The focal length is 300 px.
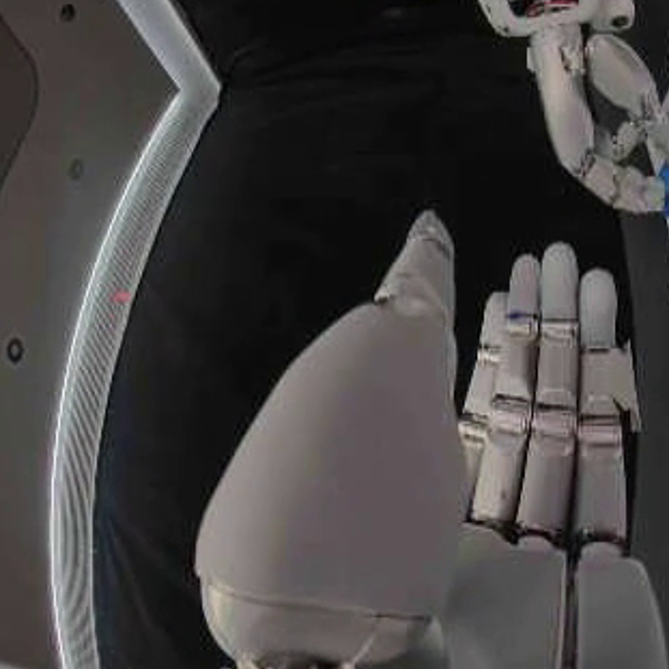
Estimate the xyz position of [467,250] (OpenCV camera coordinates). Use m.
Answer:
(0.325, -0.173, 0.661)

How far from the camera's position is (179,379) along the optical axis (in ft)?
2.716

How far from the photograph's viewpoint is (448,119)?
0.816 metres

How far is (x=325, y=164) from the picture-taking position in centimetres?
94.3

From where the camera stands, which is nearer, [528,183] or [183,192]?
[528,183]

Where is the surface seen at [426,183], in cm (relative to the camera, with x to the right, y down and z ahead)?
(25.3, -35.5, 77.5)

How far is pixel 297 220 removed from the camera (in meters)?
0.901

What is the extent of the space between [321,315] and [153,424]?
0.580m

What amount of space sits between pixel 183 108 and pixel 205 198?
1.788ft

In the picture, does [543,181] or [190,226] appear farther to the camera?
[190,226]

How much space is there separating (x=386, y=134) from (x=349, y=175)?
176 mm

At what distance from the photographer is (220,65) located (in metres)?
1.286

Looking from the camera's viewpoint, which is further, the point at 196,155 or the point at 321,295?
the point at 196,155

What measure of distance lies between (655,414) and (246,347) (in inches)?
34.21

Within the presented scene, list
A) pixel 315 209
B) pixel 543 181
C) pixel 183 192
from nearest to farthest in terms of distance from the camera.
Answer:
pixel 543 181 → pixel 315 209 → pixel 183 192

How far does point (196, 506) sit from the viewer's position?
67.6 cm

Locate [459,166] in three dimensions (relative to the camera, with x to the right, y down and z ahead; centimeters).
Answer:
(34.7, -40.3, 74.9)

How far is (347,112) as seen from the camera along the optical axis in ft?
3.262

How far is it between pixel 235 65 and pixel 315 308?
1377 mm

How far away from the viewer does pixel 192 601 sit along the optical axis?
594 mm

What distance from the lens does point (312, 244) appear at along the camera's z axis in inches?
33.47

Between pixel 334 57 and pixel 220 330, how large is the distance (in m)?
1.098

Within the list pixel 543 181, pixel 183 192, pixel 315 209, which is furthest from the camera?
pixel 183 192
